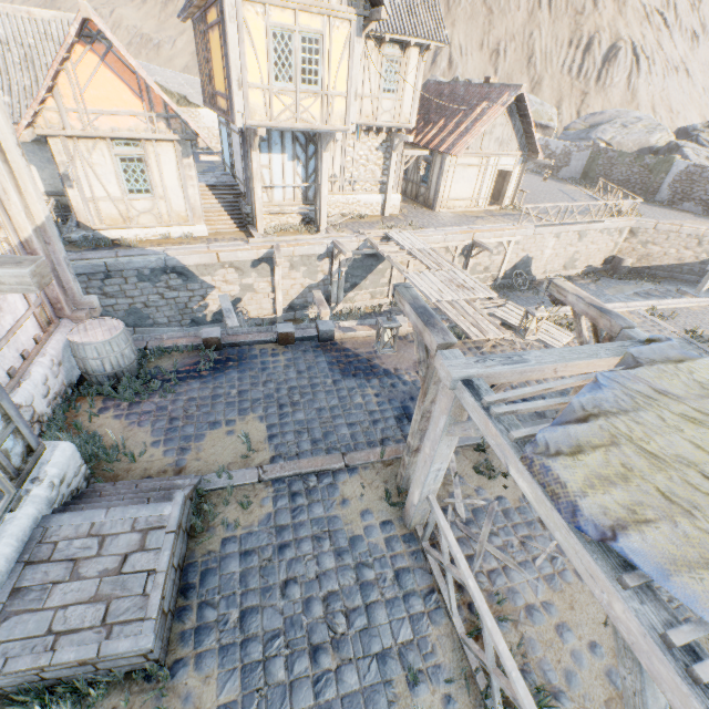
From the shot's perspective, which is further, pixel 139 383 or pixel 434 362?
pixel 139 383

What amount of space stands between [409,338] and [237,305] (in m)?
8.23

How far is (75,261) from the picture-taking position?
11.3 m

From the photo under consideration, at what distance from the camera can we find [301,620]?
169 inches

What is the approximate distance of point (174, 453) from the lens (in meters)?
6.02

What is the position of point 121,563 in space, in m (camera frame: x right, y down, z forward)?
(-2.61, 2.33, 3.96)

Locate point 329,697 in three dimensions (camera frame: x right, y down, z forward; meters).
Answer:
(-0.27, 3.66, 3.78)

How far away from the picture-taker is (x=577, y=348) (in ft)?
13.3

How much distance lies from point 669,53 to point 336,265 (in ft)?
246

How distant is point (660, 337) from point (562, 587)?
3.55 metres

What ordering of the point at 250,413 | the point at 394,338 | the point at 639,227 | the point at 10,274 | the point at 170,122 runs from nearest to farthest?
the point at 10,274
the point at 394,338
the point at 250,413
the point at 170,122
the point at 639,227

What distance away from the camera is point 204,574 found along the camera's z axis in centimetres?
461

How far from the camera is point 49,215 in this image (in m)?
6.77

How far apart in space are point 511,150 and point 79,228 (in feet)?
69.5

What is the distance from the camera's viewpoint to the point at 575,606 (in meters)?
4.67

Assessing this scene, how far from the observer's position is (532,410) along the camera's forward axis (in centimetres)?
324

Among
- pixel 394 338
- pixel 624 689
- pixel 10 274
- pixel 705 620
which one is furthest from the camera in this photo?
pixel 394 338

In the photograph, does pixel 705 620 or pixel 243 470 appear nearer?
pixel 705 620

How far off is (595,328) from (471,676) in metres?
4.72

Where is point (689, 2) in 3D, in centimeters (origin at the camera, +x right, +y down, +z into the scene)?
(6227, -6536, 6588)

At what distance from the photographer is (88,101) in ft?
35.0

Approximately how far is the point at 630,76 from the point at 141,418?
72301mm

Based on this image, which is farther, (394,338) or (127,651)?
(394,338)
